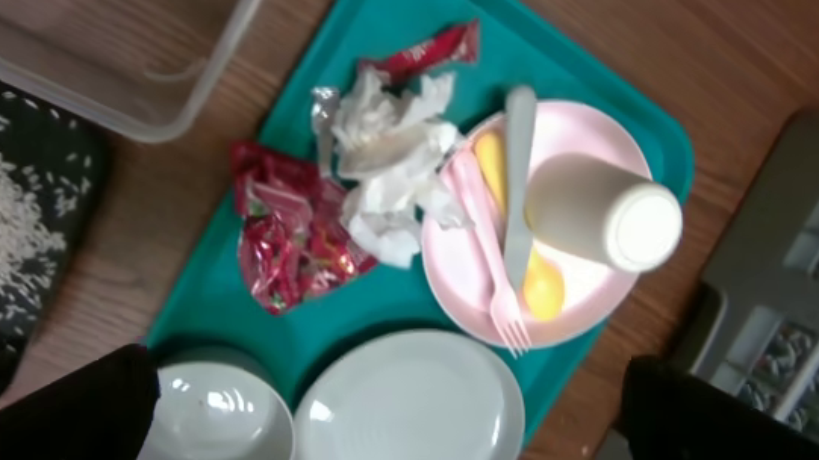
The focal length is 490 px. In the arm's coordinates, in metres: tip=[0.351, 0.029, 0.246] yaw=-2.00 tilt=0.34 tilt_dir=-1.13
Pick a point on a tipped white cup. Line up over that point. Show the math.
Tipped white cup: pixel (601, 212)
Where the gripper would land: (310, 183)
Gap right in the image ≈ 0.169 m
Gap up in the image ≈ -0.014 m
Image right, in the arm's axes = (cos(yaw), sin(yaw)) = (cos(-2.00), sin(-2.00)) = (-0.416, -0.909)
Image up, in the arm's axes = (-sin(yaw), cos(yaw)) = (0.909, -0.416)
Move = gap right × image right + gap up × image up = 0.169 × (-0.416, -0.909) + (-0.014) × (0.909, -0.416) = (-0.083, -0.148) m
Goal = tip + move = (0.351, 0.029) + (-0.083, -0.148) = (0.268, -0.119) m
Distance to move = √((-0.083)² + (-0.148)²) = 0.170 m
Lined up before the move (within 0.02 m)? 0.170 ≥ 0.02, so no
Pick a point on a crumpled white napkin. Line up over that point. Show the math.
Crumpled white napkin: pixel (389, 159)
Where the gripper would land: (310, 183)
Gap right in the image ≈ 0.045 m
Gap up in the image ≈ 0.017 m
Image right, in the arm's axes = (cos(yaw), sin(yaw)) = (cos(-2.00), sin(-2.00)) = (-0.416, -0.909)
Image up, in the arm's axes = (-sin(yaw), cos(yaw)) = (0.909, -0.416)
Move = gap right × image right + gap up × image up = 0.045 × (-0.416, -0.909) + 0.017 × (0.909, -0.416) = (-0.003, -0.048) m
Goal = tip + move = (0.351, 0.029) + (-0.003, -0.048) = (0.348, -0.019) m
Distance to move = √((-0.003)² + (-0.048)²) = 0.048 m
Lined up before the move (within 0.02 m)? 0.048 ≥ 0.02, so no
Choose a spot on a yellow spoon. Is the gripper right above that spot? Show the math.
Yellow spoon: pixel (548, 288)
Where the gripper would land: (310, 183)
Gap right in the image ≈ 0.182 m
Gap up in the image ≈ -0.090 m
Image right, in the arm's axes = (cos(yaw), sin(yaw)) = (cos(-2.00), sin(-2.00)) = (-0.416, -0.909)
Image up, in the arm's axes = (-sin(yaw), cos(yaw)) = (0.909, -0.416)
Move = gap right × image right + gap up × image up = 0.182 × (-0.416, -0.909) + (-0.090) × (0.909, -0.416) = (-0.158, -0.128) m
Goal = tip + move = (0.351, 0.029) + (-0.158, -0.128) = (0.193, -0.099) m
Distance to move = √((-0.158)² + (-0.128)²) = 0.203 m
Lined up (within 0.02 m)? 0.203 ≥ 0.02, so no
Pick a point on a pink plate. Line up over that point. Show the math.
Pink plate: pixel (616, 295)
Where the gripper would land: (310, 183)
Gap right in the image ≈ 0.237 m
Gap up in the image ≈ -0.098 m
Image right, in the arm's axes = (cos(yaw), sin(yaw)) = (cos(-2.00), sin(-2.00)) = (-0.416, -0.909)
Image up, in the arm's axes = (-sin(yaw), cos(yaw)) = (0.909, -0.416)
Move = gap right × image right + gap up × image up = 0.237 × (-0.416, -0.909) + (-0.098) × (0.909, -0.416) = (-0.188, -0.175) m
Goal = tip + move = (0.351, 0.029) + (-0.188, -0.175) = (0.163, -0.146) m
Distance to move = √((-0.188)² + (-0.175)²) = 0.257 m
Lined up before the move (within 0.02 m)? 0.257 ≥ 0.02, so no
